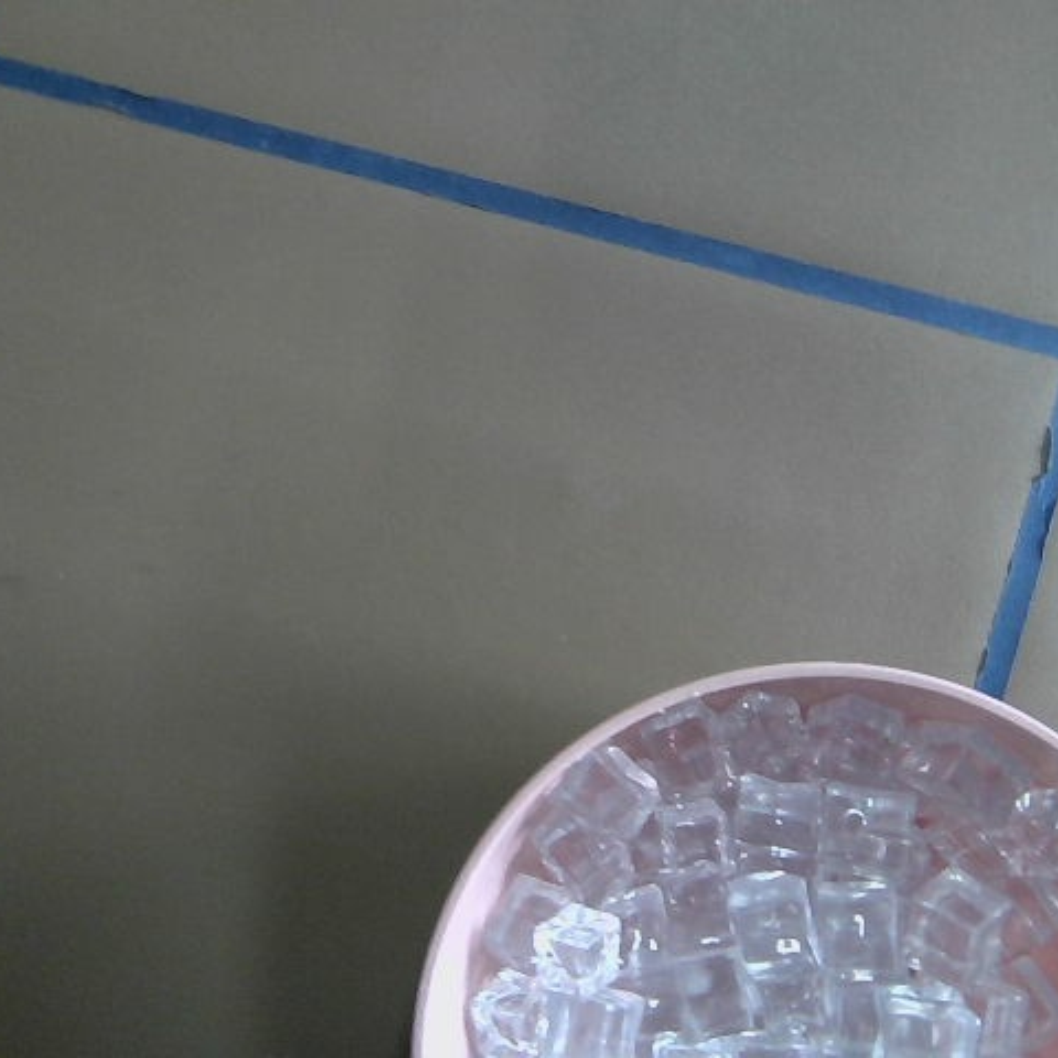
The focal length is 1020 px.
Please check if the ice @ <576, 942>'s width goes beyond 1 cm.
Yes.

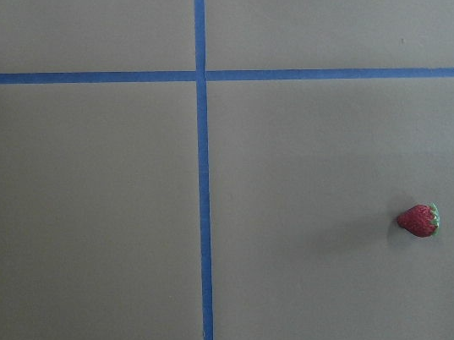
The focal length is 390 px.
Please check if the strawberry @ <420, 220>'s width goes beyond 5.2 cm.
No.

